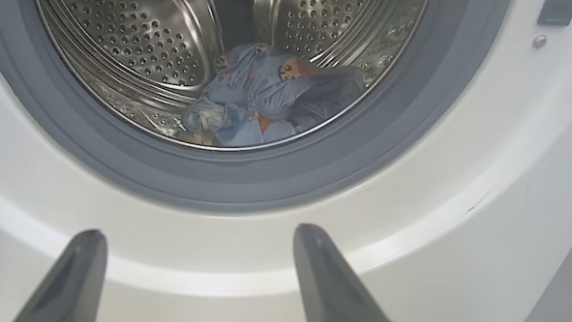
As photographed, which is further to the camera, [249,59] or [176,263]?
[249,59]

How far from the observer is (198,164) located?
363 mm

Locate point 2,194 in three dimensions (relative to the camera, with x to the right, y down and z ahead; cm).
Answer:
(-20.2, 2.5, 31.2)

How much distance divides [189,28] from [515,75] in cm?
38.5

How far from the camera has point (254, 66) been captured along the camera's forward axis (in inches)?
20.31

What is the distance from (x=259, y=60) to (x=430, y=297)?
287 mm

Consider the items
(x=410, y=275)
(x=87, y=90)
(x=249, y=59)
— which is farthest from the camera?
(x=249, y=59)

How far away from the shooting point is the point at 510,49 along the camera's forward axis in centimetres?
32.6

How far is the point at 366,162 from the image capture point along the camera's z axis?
1.183 feet

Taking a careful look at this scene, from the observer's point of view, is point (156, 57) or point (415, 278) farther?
point (156, 57)

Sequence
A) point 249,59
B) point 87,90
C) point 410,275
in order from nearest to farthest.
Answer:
point 87,90 < point 410,275 < point 249,59

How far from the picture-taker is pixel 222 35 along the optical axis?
1.952 ft

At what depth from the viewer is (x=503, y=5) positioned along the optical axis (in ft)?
1.007

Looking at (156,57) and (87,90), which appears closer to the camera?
(87,90)

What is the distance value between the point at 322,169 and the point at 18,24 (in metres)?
0.228

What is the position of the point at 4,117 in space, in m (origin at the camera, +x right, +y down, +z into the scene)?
(-0.183, -0.028, 0.284)

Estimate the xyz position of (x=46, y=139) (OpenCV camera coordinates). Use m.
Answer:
(-0.161, -0.014, 0.300)

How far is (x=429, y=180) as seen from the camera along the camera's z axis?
37.6cm

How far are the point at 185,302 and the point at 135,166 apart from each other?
12.9cm

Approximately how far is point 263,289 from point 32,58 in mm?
254

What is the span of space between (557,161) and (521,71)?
0.076 m

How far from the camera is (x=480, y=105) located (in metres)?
0.347

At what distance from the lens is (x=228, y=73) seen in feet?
1.770
